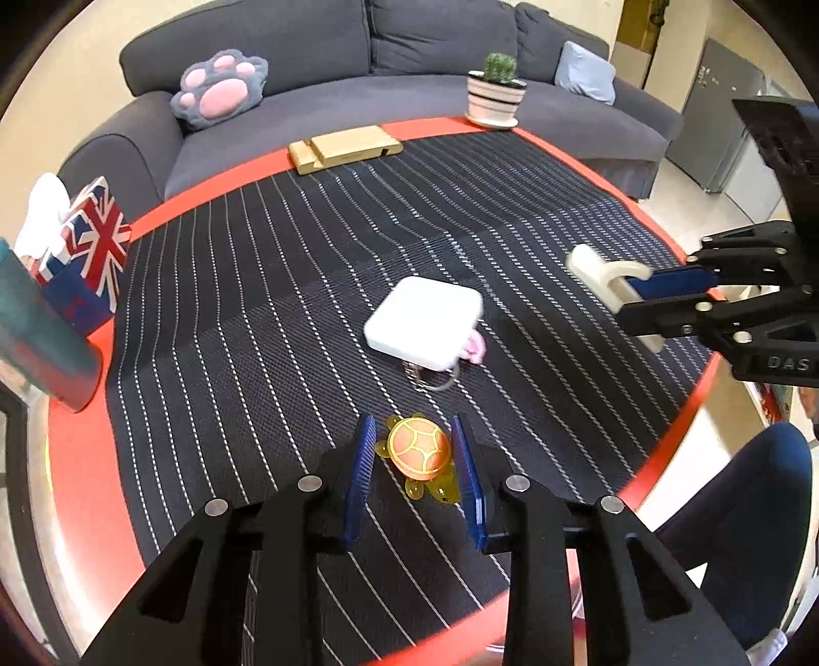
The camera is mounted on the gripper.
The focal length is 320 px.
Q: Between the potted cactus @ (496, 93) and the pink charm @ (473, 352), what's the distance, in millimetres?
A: 423 mm.
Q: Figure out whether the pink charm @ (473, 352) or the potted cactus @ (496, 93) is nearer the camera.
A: The pink charm.
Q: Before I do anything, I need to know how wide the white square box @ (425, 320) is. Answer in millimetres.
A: 55 mm.
